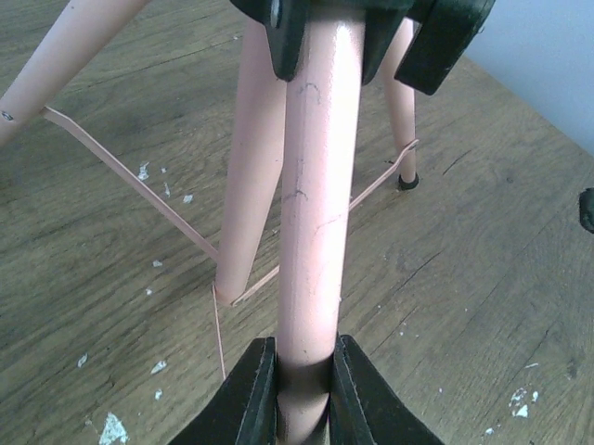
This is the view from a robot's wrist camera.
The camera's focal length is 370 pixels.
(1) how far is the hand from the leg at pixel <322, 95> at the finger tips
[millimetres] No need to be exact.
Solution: 65
